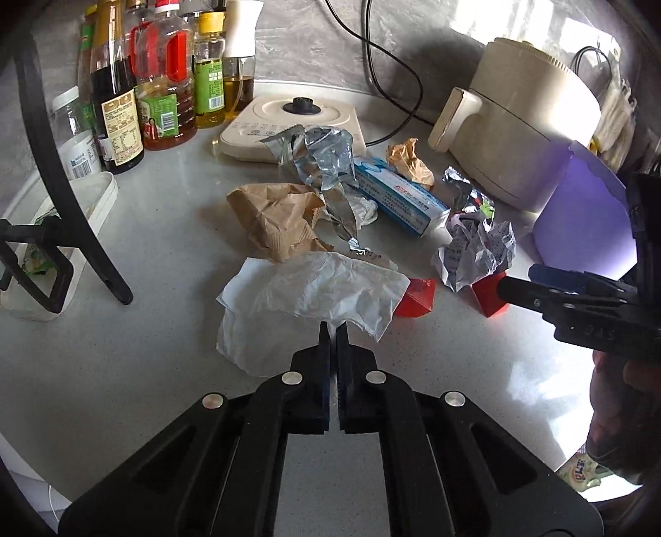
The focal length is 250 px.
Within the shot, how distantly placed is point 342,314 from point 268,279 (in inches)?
1.91

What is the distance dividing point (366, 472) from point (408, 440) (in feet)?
0.309

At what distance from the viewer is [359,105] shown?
399 mm

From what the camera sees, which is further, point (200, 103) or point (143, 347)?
point (200, 103)

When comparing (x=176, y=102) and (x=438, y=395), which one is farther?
(x=176, y=102)

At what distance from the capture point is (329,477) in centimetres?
10.3

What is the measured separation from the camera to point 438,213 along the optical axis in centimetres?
21.3

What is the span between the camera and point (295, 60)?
333mm

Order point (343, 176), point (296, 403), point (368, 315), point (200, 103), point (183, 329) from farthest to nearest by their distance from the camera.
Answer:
point (200, 103), point (343, 176), point (183, 329), point (368, 315), point (296, 403)

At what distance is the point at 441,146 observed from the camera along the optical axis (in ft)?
1.073

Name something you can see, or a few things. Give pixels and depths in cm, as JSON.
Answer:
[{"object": "creased silver foil wrapper", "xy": [322, 161], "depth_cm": 20.0}, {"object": "cream air fryer", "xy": [525, 120], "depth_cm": 22.1}, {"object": "crumpled white tissue", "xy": [314, 289], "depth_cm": 12.3}, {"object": "flat cream induction hob", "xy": [273, 120], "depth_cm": 28.8}, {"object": "crumpled brown paper bag", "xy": [273, 219], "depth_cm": 16.4}]

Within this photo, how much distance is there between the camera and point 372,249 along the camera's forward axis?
0.211 m

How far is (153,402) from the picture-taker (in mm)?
107

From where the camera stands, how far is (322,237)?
20.5cm

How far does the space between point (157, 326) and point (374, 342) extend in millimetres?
146

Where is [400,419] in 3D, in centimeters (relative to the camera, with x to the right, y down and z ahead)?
(1.9, 4.1, 5.7)

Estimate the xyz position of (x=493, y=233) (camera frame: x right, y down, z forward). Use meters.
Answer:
(0.126, -0.024, 0.166)

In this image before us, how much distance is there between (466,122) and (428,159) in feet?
0.321
